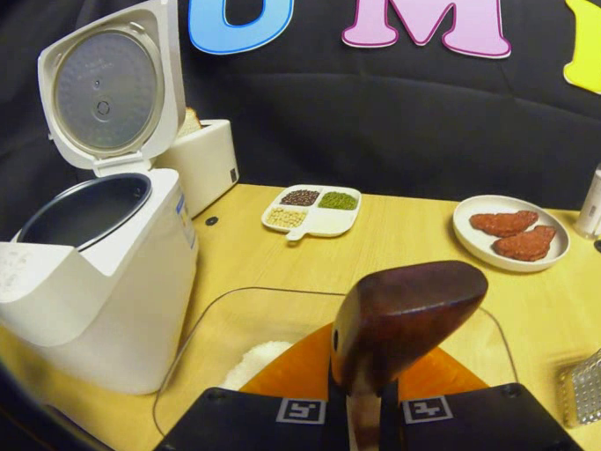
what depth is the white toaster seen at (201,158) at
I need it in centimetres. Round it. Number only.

49

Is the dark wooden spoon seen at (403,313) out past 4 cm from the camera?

Yep.

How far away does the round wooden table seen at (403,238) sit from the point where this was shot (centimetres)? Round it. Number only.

41

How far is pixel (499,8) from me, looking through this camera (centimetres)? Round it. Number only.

30

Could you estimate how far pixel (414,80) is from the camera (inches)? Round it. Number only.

19

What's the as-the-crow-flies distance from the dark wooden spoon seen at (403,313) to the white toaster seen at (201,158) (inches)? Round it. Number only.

20

